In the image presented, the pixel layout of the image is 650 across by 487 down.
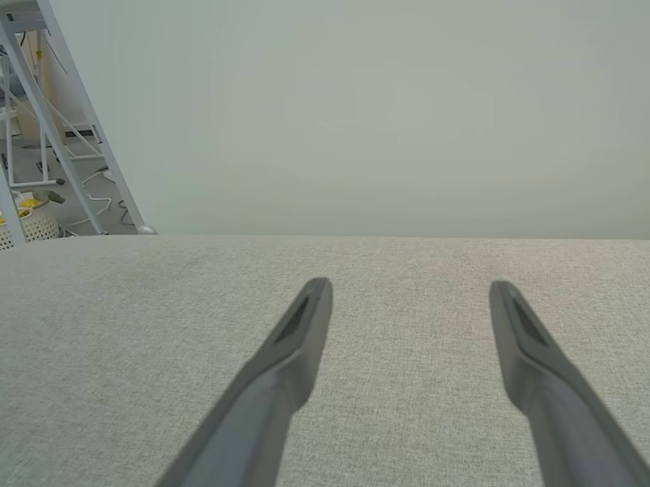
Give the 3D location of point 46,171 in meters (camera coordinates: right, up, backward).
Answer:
(-1.390, 0.365, -2.252)

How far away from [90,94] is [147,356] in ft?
2.086

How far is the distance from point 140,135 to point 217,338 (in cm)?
58.6

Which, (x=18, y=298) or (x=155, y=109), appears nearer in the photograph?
(x=18, y=298)

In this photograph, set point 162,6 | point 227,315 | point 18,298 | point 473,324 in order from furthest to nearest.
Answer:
1. point 162,6
2. point 18,298
3. point 227,315
4. point 473,324

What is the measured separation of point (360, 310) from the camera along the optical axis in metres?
0.336

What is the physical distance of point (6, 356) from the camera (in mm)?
372

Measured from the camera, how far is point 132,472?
0.816ft

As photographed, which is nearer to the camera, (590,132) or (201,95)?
(590,132)

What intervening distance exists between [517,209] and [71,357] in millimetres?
572

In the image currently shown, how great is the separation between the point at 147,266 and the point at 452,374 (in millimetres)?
357

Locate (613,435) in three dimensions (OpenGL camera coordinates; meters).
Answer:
(0.046, -0.031, -0.055)

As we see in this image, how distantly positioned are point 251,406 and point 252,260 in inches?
15.08

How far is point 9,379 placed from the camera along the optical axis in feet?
1.126

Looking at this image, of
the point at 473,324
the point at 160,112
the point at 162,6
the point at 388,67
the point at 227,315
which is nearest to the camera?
the point at 473,324

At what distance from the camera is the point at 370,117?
23.75 inches

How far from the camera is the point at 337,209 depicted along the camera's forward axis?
0.712 m

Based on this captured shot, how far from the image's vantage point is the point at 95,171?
2398 millimetres

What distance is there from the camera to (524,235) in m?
0.601

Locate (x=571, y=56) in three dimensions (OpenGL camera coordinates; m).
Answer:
(0.310, 0.239, -0.459)

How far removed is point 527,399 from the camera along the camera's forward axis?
74mm

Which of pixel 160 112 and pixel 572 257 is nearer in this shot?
pixel 572 257

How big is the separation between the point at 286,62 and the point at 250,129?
0.434 feet
